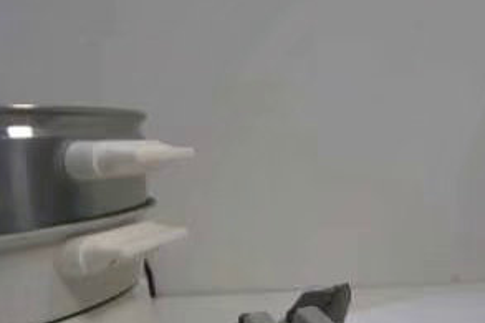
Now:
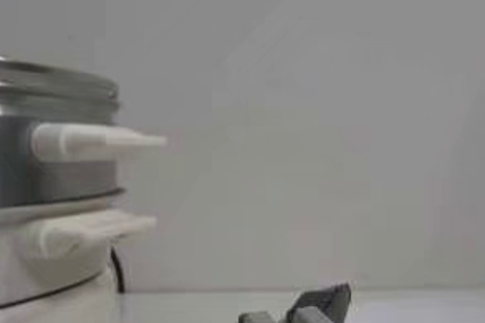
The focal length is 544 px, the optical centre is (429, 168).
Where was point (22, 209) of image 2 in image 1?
[59, 228]
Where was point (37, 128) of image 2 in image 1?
[69, 147]
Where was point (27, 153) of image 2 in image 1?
[61, 173]
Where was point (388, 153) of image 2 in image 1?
[409, 151]
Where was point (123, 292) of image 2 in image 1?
[154, 296]
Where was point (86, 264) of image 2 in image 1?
[123, 277]
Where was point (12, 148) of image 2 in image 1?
[47, 169]
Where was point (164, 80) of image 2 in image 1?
[185, 87]
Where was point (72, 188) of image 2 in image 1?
[105, 203]
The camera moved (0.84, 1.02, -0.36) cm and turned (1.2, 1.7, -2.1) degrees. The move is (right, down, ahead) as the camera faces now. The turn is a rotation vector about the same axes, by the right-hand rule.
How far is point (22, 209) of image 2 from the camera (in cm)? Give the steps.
In image 1: (59, 228)
Lens distortion: too large to triangulate
Estimated depth: about 32.4 cm
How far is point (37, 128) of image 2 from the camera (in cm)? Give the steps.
In image 1: (69, 147)
Lens distortion: too large to triangulate
Estimated depth: about 33.5 cm
